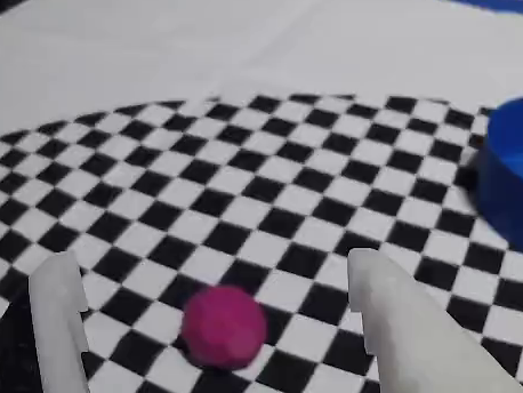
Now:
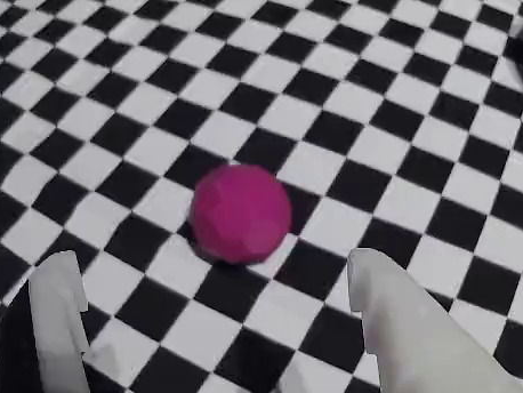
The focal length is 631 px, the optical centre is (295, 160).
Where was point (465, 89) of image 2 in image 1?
[418, 217]
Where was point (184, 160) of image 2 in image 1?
[174, 287]
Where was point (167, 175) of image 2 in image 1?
[160, 299]
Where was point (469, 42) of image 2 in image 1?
[422, 175]
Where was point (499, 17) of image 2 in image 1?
[450, 150]
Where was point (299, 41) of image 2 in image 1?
[270, 184]
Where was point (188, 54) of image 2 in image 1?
[173, 197]
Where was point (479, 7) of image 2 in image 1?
[431, 142]
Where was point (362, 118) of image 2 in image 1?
[326, 248]
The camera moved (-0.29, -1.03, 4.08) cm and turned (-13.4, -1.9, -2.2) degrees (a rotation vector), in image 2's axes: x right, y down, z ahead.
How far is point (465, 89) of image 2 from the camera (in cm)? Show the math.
In image 1: (418, 217)
Lens distortion: too large to triangulate
Estimated depth ≈ 27.8 cm
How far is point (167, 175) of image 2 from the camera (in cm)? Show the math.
In image 1: (160, 299)
Lens distortion: too large to triangulate
Estimated depth ≈ 24.4 cm
